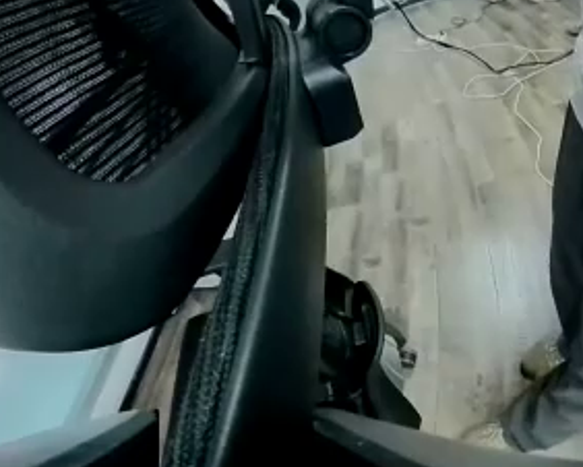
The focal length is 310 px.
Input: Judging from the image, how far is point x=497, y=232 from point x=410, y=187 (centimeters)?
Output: approximately 52.0 cm
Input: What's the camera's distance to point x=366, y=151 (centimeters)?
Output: approximately 202.9 cm
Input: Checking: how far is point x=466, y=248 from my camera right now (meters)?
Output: approximately 1.329 m
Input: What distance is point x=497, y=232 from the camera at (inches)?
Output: approximately 51.7 in
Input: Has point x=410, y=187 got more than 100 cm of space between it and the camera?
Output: yes
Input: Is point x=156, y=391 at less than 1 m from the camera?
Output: no
